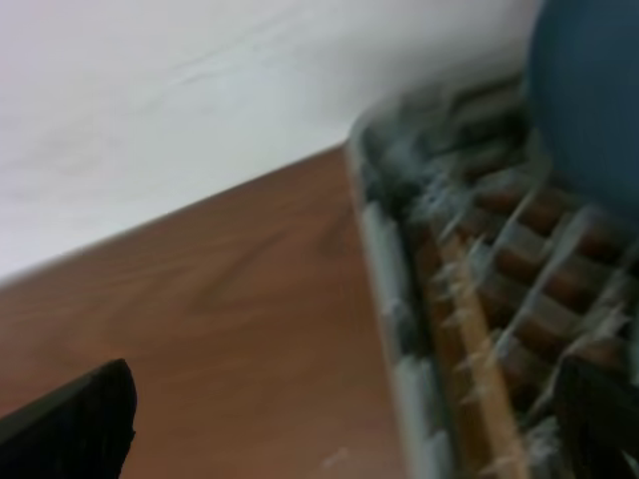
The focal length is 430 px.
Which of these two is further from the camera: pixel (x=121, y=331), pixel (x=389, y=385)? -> pixel (x=121, y=331)
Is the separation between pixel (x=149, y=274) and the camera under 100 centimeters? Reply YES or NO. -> YES
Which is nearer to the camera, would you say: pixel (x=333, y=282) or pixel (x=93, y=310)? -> pixel (x=333, y=282)
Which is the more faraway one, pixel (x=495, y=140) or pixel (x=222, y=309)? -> pixel (x=222, y=309)
